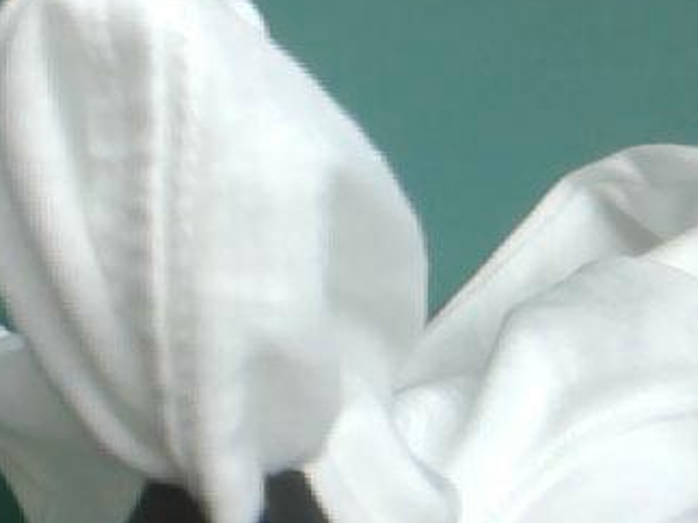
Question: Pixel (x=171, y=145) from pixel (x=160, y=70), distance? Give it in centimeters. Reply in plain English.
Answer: Straight-line distance, pixel (x=171, y=145) to pixel (x=160, y=70): 0.7cm.

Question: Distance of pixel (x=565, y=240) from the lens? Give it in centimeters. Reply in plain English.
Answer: The image puts pixel (x=565, y=240) at a depth of 29.1cm.

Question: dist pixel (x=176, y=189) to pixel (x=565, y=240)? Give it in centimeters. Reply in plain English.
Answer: Straight-line distance, pixel (x=176, y=189) to pixel (x=565, y=240): 20.7cm.

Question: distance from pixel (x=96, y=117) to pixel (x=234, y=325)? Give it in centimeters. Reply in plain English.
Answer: The straight-line distance between pixel (x=96, y=117) and pixel (x=234, y=325) is 2.4cm.

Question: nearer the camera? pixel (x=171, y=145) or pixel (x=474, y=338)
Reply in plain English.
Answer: Looking at pixel (x=171, y=145) and pixel (x=474, y=338), what sits nearer the lens is pixel (x=171, y=145).

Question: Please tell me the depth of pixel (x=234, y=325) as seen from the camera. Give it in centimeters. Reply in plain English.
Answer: The z-distance from the camera to pixel (x=234, y=325) is 10.2cm.

